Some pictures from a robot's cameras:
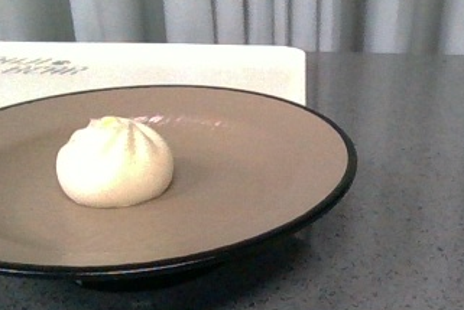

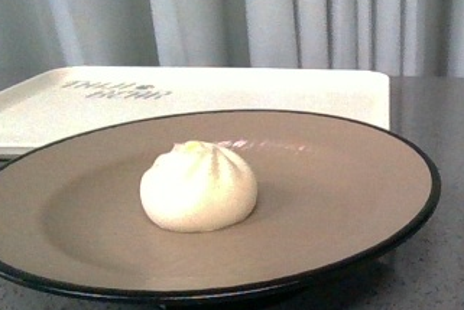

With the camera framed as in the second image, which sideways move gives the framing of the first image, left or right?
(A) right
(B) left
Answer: A
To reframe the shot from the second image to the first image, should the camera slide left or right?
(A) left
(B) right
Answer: B
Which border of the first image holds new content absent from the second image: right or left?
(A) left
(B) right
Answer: B
